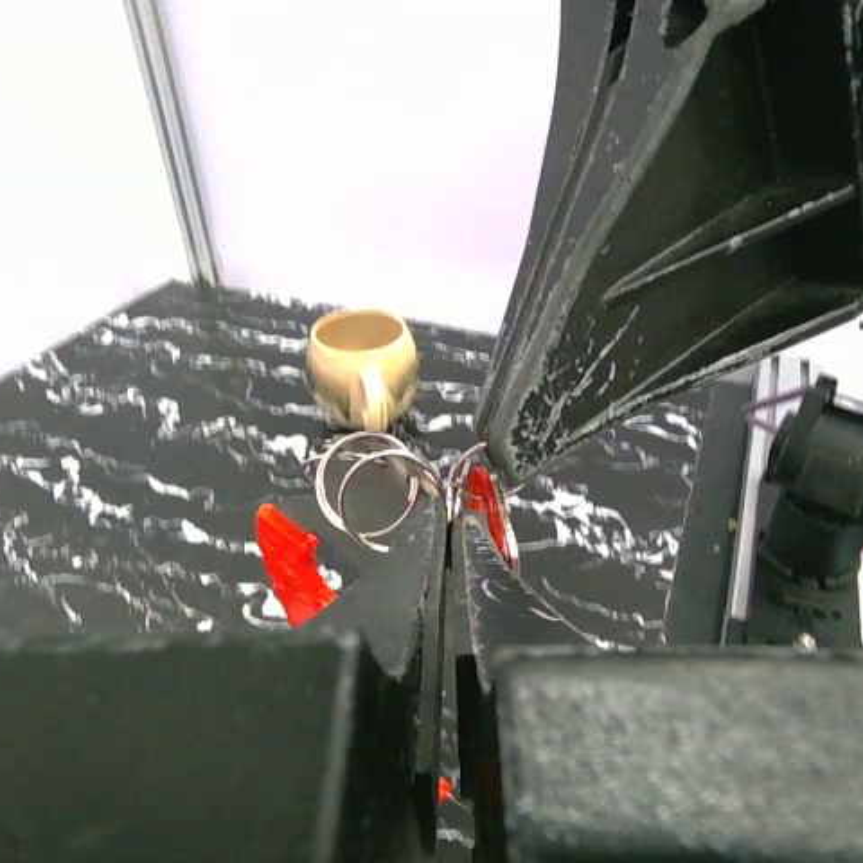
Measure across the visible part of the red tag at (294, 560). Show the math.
Actual size ≈ 1.5 cm
Opposite edges: (267, 569), (315, 555)
Apparent size = √((315 − 267)² + (569 − 555)²) = 50 px
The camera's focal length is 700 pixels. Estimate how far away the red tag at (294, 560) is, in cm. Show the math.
Depth = focal length × actual size ÷ apparent size = 700 × 1.5 ÷ 50 = 21.0 cm
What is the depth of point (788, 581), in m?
0.489
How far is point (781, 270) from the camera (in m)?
0.141
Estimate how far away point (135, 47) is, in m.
0.798
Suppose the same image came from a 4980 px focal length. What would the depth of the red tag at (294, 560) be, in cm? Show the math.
Depth = focal length × actual size ÷ apparent size = 4980 × 1.5 ÷ 50 = 149.4 cm
